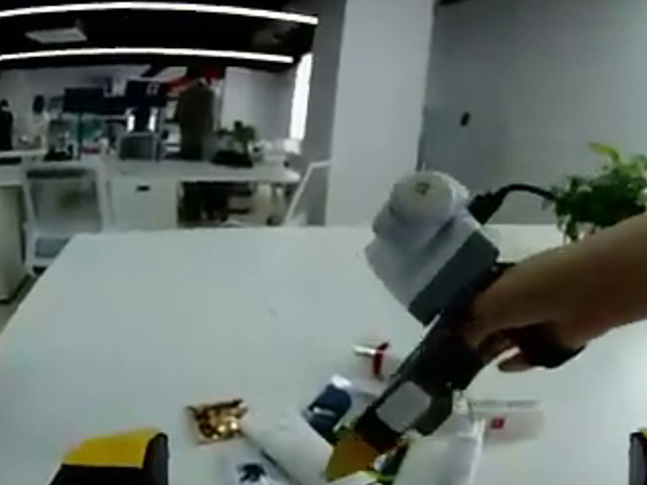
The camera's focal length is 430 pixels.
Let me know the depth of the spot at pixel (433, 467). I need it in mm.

344

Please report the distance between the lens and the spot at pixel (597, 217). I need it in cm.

93.5

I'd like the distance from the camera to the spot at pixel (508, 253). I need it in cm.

113.2

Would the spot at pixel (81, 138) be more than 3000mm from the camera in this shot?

yes

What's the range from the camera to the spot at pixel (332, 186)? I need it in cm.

306.0

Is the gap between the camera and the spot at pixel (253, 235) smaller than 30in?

no

